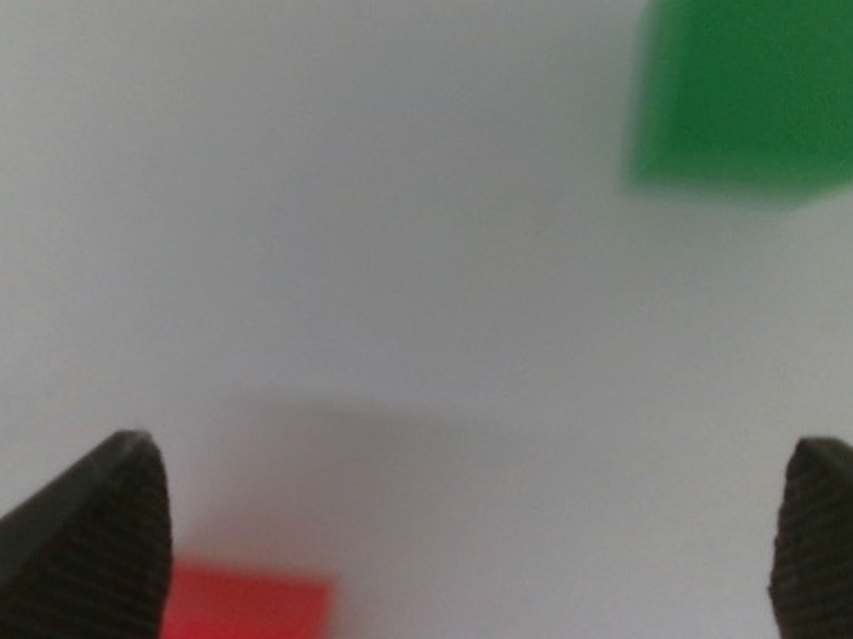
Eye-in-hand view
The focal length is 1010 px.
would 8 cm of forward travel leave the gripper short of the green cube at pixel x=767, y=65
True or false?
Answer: true
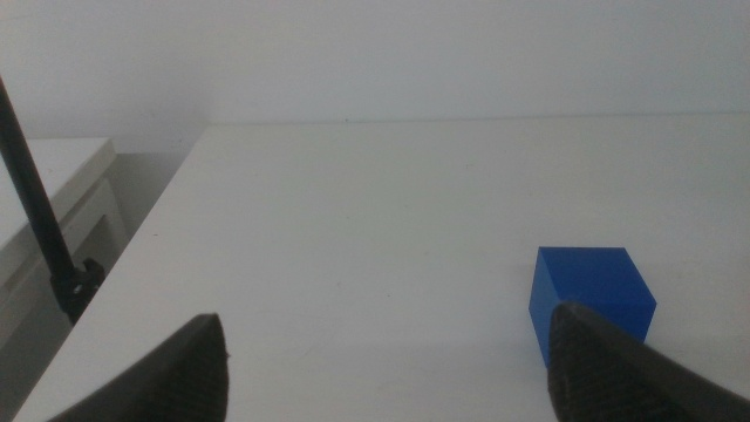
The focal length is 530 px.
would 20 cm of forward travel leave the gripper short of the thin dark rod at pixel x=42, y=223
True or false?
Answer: true
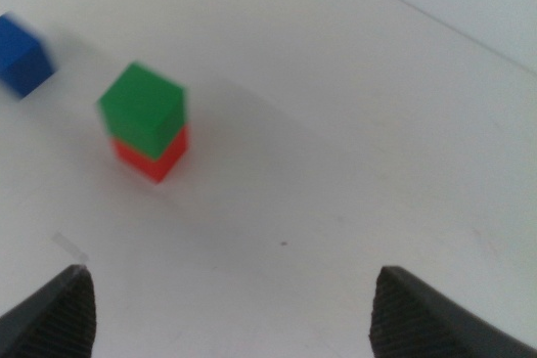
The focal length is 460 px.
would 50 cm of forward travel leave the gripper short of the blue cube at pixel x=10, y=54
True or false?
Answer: false
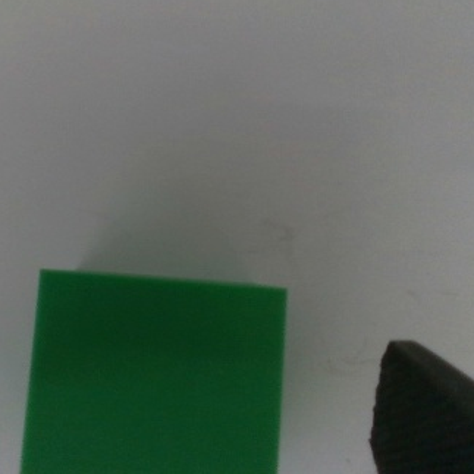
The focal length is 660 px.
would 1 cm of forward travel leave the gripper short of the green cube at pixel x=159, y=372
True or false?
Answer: true
